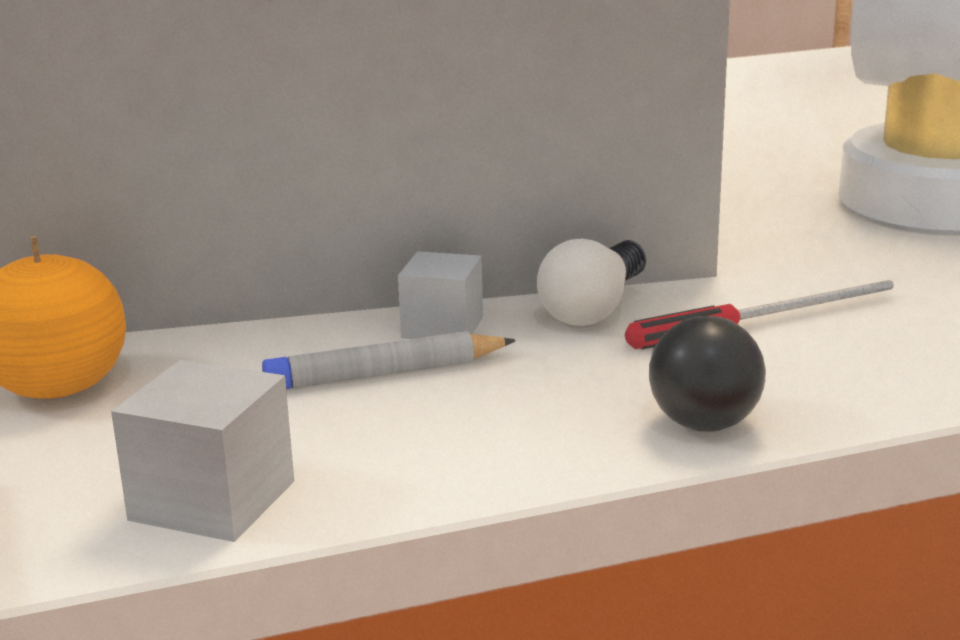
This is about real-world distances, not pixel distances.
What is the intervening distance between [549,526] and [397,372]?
120 millimetres

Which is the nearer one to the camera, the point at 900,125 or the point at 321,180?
the point at 321,180

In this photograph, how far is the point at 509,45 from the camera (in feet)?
1.925

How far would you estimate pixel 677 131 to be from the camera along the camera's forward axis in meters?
0.616

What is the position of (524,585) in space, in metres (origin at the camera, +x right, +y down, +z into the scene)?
(0.062, 0.368, 1.888)

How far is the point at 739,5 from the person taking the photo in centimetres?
386.5

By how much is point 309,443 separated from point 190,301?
13.0 centimetres

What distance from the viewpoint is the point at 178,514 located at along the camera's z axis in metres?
0.450

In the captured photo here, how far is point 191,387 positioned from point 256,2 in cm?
18.5

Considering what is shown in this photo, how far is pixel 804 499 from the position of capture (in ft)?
1.621

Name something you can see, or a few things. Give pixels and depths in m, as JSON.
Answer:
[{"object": "block", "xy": [204, 449], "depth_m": 0.435}, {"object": "screwdriver", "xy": [657, 326], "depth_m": 0.571}]

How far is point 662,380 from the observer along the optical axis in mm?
492

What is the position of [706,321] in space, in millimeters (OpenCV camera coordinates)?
(82, 1, 494)

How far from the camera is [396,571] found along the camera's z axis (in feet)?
1.480

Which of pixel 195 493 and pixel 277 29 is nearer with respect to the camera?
pixel 195 493

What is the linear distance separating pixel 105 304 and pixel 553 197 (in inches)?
8.08

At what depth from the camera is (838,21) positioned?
2563 millimetres

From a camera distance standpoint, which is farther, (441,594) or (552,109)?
(552,109)
